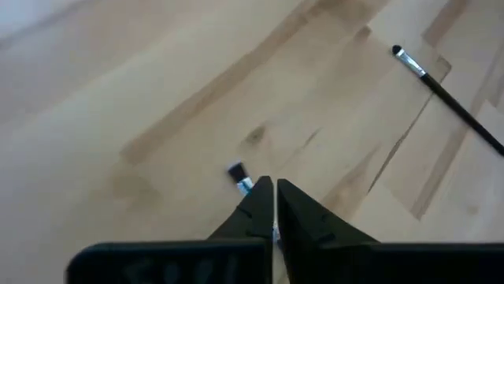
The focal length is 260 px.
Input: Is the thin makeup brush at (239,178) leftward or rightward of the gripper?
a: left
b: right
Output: a
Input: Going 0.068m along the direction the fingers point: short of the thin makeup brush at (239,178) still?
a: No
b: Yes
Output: a
